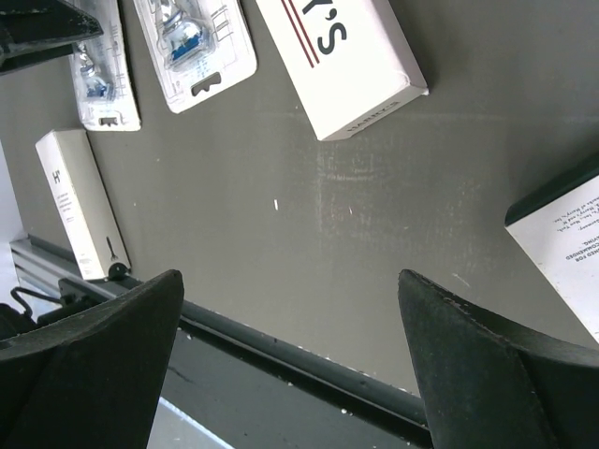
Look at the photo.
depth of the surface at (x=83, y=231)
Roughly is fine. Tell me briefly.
Approximately 40 cm.
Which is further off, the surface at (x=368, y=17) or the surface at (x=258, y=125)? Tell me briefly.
The surface at (x=258, y=125) is further.
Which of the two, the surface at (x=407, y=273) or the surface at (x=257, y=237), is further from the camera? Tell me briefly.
The surface at (x=257, y=237) is the farther one.
